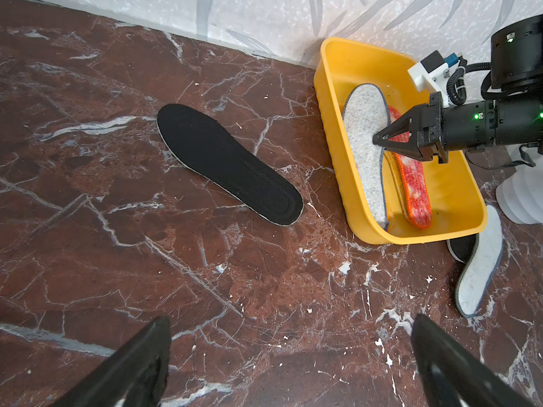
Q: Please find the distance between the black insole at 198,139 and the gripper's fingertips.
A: 297 millimetres
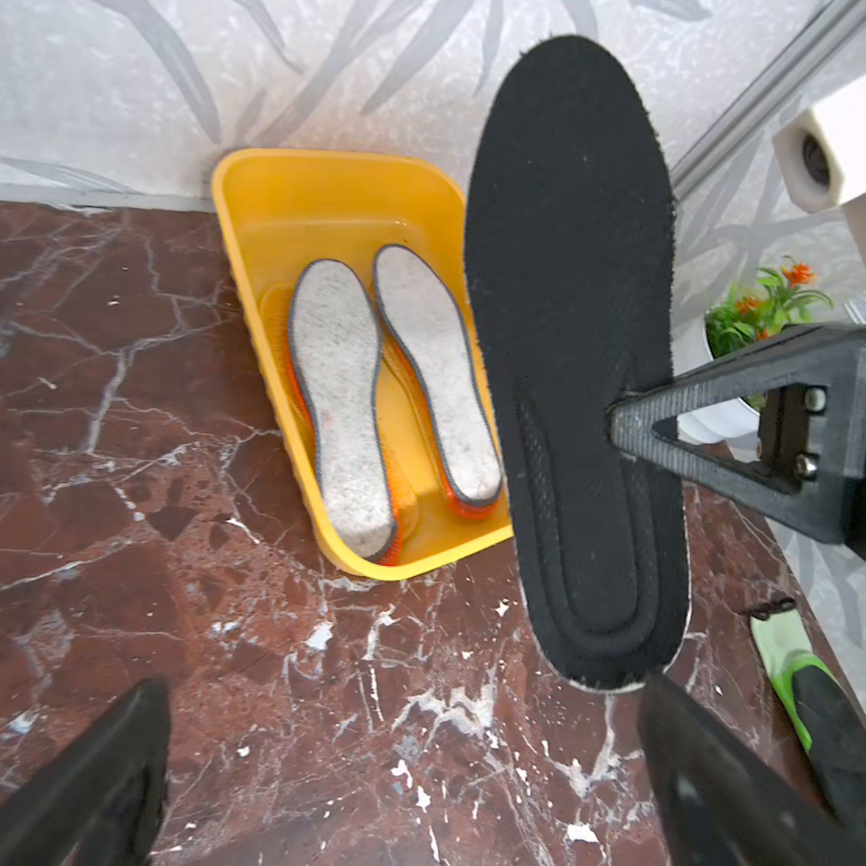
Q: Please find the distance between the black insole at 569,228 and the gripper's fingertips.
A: 166 millimetres
